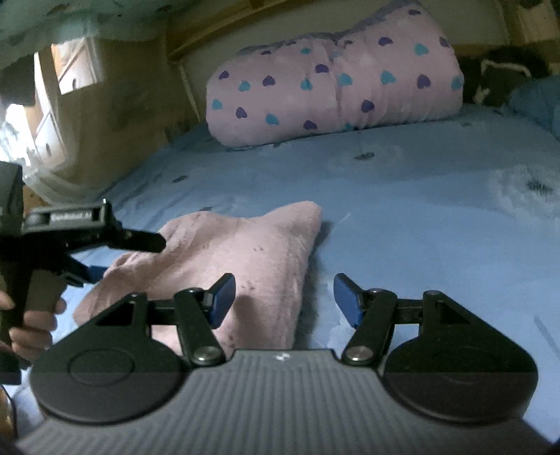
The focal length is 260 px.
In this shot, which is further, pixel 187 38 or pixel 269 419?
pixel 187 38

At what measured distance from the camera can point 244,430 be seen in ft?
0.111

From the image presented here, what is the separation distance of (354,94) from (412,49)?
22.7cm

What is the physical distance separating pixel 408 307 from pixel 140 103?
1490 millimetres

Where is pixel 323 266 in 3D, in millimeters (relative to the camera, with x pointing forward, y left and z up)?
(274, -41, -53)

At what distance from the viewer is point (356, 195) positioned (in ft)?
1.306

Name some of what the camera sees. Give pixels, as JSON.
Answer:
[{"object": "garment", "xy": [245, 252]}]

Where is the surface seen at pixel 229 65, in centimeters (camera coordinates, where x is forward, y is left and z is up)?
(82.4, 20.4, 56.0)

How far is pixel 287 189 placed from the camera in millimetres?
506

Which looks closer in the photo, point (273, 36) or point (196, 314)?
point (196, 314)

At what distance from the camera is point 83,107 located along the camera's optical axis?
0.818m

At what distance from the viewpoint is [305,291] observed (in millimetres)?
250

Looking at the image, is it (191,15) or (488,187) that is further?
(191,15)

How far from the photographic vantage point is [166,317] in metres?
0.083

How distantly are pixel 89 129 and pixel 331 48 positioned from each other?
3.430ft

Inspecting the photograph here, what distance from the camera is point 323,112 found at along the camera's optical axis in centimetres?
73.2

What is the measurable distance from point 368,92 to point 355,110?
0.069m

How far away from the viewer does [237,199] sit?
53.0 centimetres
